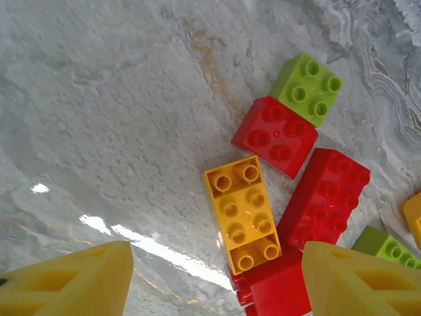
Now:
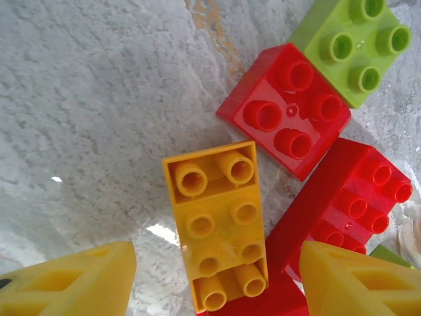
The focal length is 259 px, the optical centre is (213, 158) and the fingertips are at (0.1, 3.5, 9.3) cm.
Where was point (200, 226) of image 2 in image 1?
[230, 211]
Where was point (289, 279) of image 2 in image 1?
[295, 248]
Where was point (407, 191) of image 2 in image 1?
[367, 177]
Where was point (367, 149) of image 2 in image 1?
[332, 152]
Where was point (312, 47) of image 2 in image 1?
[283, 95]
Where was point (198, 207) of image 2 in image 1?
[228, 198]
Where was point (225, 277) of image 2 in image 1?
[251, 248]
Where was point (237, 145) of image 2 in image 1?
[246, 158]
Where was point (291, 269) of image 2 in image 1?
[296, 241]
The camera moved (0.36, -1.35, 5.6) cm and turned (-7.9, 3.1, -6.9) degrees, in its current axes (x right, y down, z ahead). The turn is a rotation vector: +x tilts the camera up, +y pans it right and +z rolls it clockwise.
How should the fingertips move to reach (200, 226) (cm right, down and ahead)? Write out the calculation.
Match in image 1: (230, 211)
Lens distortion: small
Corrected for the turn = (230, 211) rotated by (7.9, -3.1, 6.9) degrees = (212, 175)
Shift in y = 175 - 226 = -51 px
Pixels from centre = 175 - 158 = 17 px
Depth = (focal length · move down - pixels from centre · move ahead) / shift = (259 · (-1.35) - 17 · 5.6) / (-51) = (-349.65 - 95.2) / (-51) = -444.85 / (-51) = 8.7 cm
Right of the camera = (x - centre x) · depth / focal length = (200 - 213) · 8.7 / 259 = -0.4 cm
Down from the camera = (y - centre y) · depth / focal length = (226 - 158) · 8.7 / 259 = 2.3 cm
From the fingertips = (right, down, depth) - fingertips = (-0.4, 2.3, 8.7) - (0.1, 3.5, 9.3) = (-0.5, -1.2, -0.6) cm
Would the fingertips close on that exact spot? maybe
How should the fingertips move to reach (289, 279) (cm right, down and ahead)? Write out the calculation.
Match in image 1: (295, 248)
Lens distortion: small
Corrected for the turn = (295, 248) rotated by (7.9, -3.1, 6.9) degrees = (268, 216)
Shift in y = 216 - 279 = -63 px
Pixels from centre = 216 - 158 = 58 px
Depth = (focal length · move down - pixels from centre · move ahead) / shift = (259 · (-1.35) - 58 · 5.6) / (-63) = (-349.65 - 324.8) / (-63) = -674.45 / (-63) = 10.7 cm
Right of the camera = (x - centre x) · depth / focal length = (289 - 213) · 10.7 / 259 = 3.1 cm
Down from the camera = (y - centre y) · depth / focal length = (279 - 158) · 10.7 / 259 = 5.0 cm
From the fingertips = (right, down, depth) - fingertips = (3.1, 5.0, 10.7) - (0.1, 3.5, 9.3) = (3.0, 1.5, 1.4) cm
Would the fingertips close on that exact spot? no
